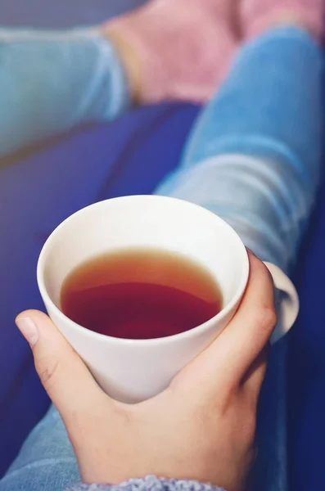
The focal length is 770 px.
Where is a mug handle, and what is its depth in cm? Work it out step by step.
Pixel: (286, 302)
Endpoints: (279, 268), (286, 332)
Size in pixels = √((286 - 279)² + (332 - 268)²) = 64 px
Physical size ≈ 3.1 cm
Depth = focal length × physical size / size in pixels = 770 × 3.1 / 64 = 37.3 cm
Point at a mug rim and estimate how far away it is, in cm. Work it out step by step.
Pixel: (141, 340)
Endpoints: (36, 275), (247, 280)
Size in pixels = √((247 - 36)² + (280 - 275)²) = 211 px
Physical size ≈ 8.5 cm
Depth = focal length × physical size / size in pixels = 770 × 8.5 / 211 = 31.0 cm
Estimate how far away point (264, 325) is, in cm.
32.4
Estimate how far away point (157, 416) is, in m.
0.321
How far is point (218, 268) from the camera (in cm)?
35.8
